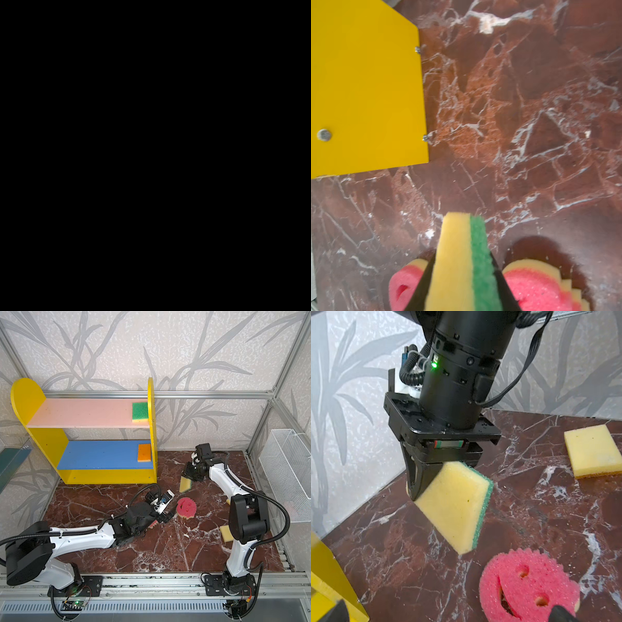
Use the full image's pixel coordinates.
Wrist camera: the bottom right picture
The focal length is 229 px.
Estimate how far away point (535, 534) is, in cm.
34.0
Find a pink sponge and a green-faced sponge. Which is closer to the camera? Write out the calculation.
Pink sponge: pixel (517, 590), depth: about 25.5 cm
Green-faced sponge: pixel (452, 505), depth: about 20.7 cm
Comparison: 20.7 < 25.5
Answer: green-faced sponge
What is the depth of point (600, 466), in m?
0.363
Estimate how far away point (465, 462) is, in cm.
22.2
